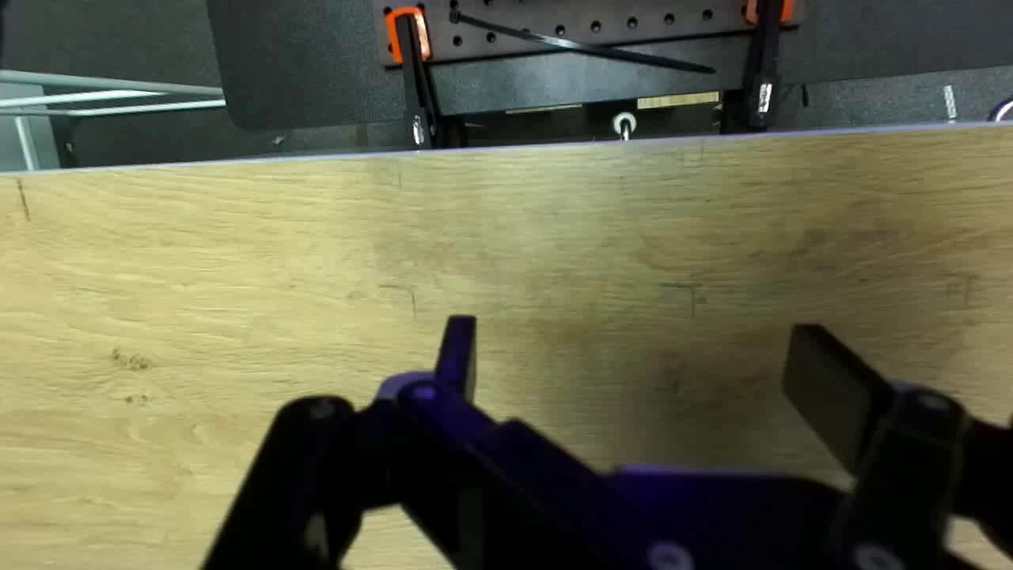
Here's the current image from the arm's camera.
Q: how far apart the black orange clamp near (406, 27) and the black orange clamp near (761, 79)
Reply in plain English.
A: Around 0.243 meters, point to point.
